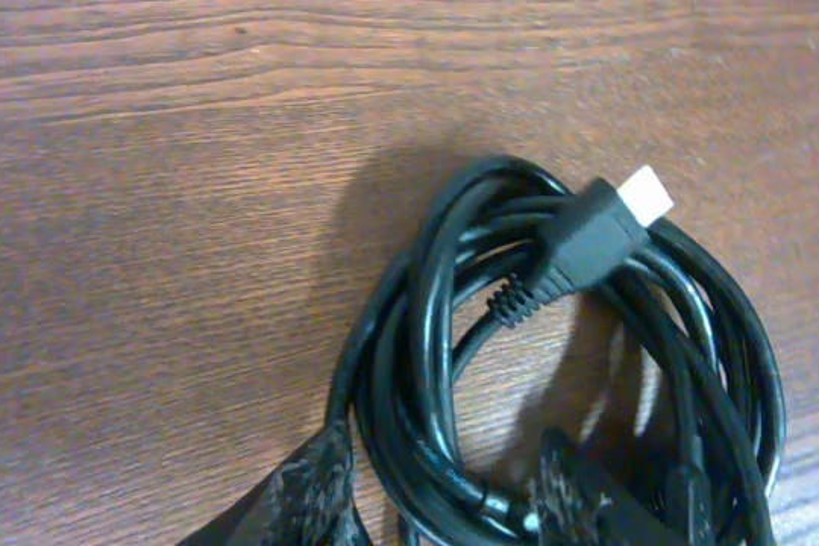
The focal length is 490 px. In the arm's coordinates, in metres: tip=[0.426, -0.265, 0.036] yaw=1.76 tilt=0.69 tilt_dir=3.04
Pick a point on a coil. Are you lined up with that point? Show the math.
Coil: pixel (422, 396)
Going straight down, the gripper lands at: (430, 436)
Gap right in the image ≈ -0.002 m
Gap up in the image ≈ 0.010 m
Image right, in the arm's axes = (cos(yaw), sin(yaw)) = (cos(1.76), sin(1.76)) = (-0.188, 0.982)
Image up, in the arm's axes = (-sin(yaw), cos(yaw)) = (-0.982, -0.188)
Move = gap right × image right + gap up × image up = -0.002 × (-0.188, 0.982) + 0.010 × (-0.982, -0.188) = (-0.009, -0.004) m
Goal = tip + move = (0.426, -0.265) + (-0.009, -0.004) = (0.417, -0.269) m
Length of the move = √((-0.009)² + (-0.004)²) = 0.010 m
Lined up (within 0.02 m)? 0.010 < 0.02, so yes
